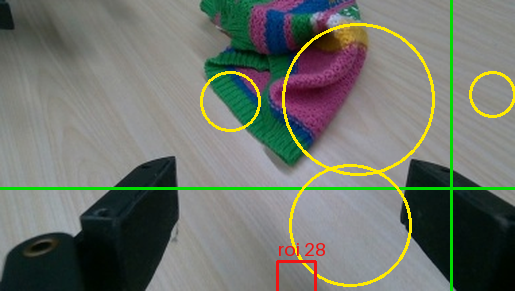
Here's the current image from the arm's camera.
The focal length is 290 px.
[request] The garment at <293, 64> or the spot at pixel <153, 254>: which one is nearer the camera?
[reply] the spot at pixel <153, 254>
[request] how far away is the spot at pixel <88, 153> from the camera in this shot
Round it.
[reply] 21 cm
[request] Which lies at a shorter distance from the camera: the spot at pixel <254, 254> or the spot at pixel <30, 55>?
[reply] the spot at pixel <254, 254>
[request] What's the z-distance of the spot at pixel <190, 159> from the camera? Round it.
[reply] 20 cm
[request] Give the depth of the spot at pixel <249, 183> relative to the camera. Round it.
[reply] 19 cm
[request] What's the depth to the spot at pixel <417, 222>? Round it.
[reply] 9 cm
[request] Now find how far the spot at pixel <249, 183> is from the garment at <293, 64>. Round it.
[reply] 10 cm
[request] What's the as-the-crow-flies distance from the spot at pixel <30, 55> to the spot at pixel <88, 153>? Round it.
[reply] 15 cm
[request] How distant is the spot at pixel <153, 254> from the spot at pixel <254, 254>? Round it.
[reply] 9 cm
